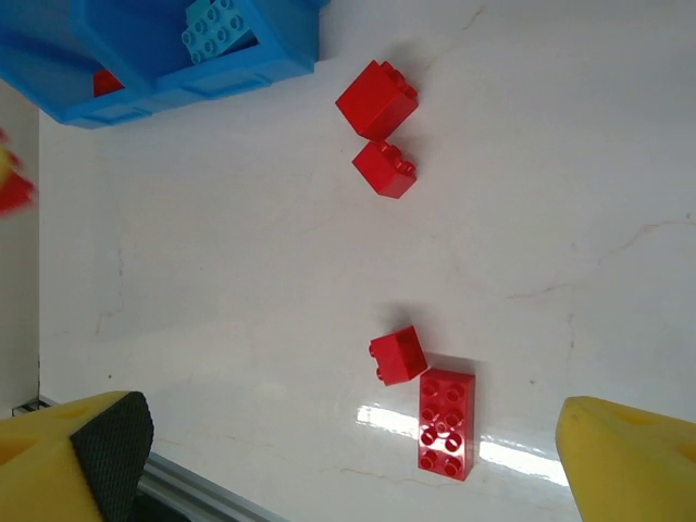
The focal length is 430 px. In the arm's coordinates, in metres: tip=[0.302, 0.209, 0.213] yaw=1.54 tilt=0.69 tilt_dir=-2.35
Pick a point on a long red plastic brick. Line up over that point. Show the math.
Long red plastic brick: at (446, 422)
Where the gripper would land: (516, 310)
Error right in the image ~ -0.038 m
Error up in the image ~ -0.071 m
Image right, in the arm's axes = (cos(yaw), sin(yaw)) = (cos(1.54), sin(1.54)) = (0.031, 1.000)
Image up, in the arm's axes = (-sin(yaw), cos(yaw)) = (-1.000, 0.031)
Move = error right * image right + error up * image up = -0.038 * (0.031, 1.000) + (-0.071) * (-1.000, 0.031) = (0.070, -0.040) m
New position = tip + move = (0.302, 0.209) + (0.070, -0.040) = (0.372, 0.169) m
Distance to move = sqrt(0.070**2 + (-0.040)**2) = 0.081 m
Already lined up (within 0.02 m)? 0.081 >= 0.02, so no
